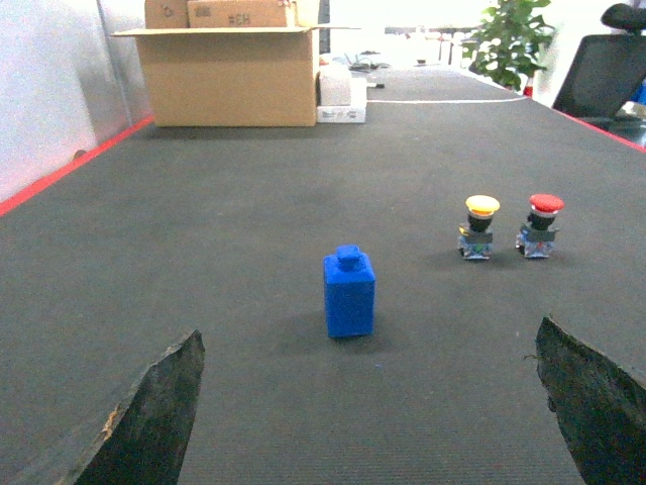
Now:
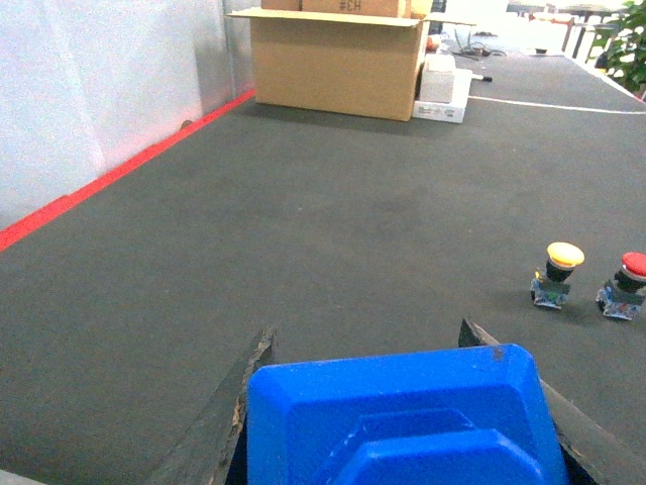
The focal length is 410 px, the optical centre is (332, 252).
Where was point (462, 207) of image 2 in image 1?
[380, 190]
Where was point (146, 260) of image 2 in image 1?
[51, 288]
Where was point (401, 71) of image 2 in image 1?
[299, 77]
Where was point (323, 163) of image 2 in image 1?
[236, 171]
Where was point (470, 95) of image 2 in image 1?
[368, 99]
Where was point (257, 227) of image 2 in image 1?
[177, 237]
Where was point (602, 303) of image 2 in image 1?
[521, 247]
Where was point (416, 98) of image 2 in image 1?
[318, 104]
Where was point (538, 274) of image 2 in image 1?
[463, 229]
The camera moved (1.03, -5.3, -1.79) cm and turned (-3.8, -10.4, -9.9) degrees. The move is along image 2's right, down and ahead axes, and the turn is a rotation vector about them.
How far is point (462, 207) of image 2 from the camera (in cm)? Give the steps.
Match in image 1: (380, 190)
Lens distortion: small
With the camera's turn undone = (380, 190) rotated by (3.8, 10.4, 9.9) degrees = (472, 175)
Parallax in y = 175 - 207 = -32 px
Pixels from centre = 175 - 252 = -77 px
Depth = (focal length × move down - pixels from centre × move ahead) / parallax = (410 × (-5.3) - (-77) × (-1.79)) / (-32) = (-2173 - 137.83) / (-32) = -2310.83 / (-32) = 72.2 cm
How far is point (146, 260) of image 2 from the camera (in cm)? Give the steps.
Match in image 1: (51, 288)
Lens distortion: small
With the camera's turn undone = (51, 288) rotated by (3.8, 10.4, 9.9) degrees = (149, 221)
Parallax in y = 221 - 260 = -39 px
Pixels from centre = 221 - 252 = -31 px
Depth = (focal length × move down - pixels from centre × move ahead) / parallax = (410 × (-5.3) - (-31) × (-1.79)) / (-39) = (-2173 - 55.49) / (-39) = -2228.49 / (-39) = 57.1 cm
